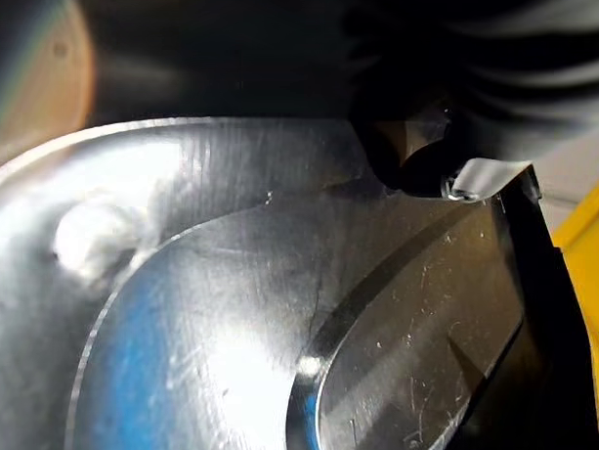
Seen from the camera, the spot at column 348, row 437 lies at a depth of 3.9 inches.
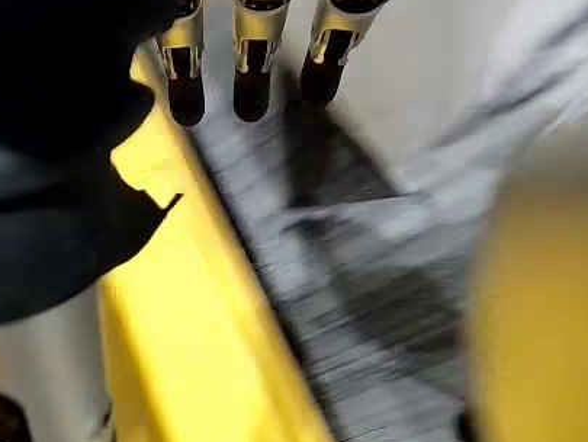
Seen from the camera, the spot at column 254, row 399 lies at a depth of 15.9 inches.
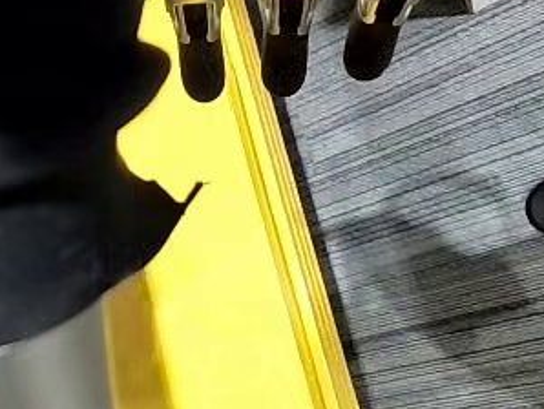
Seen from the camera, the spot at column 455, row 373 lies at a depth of 21.7 inches.
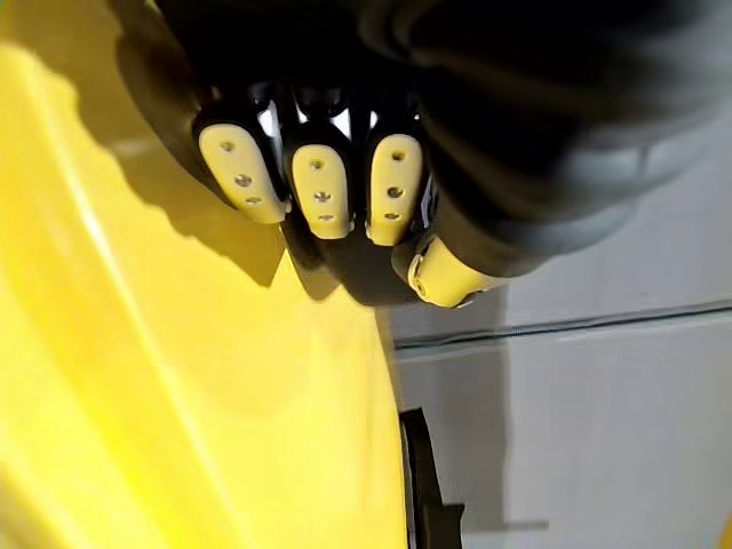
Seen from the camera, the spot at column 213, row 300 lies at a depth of 3.5 inches.
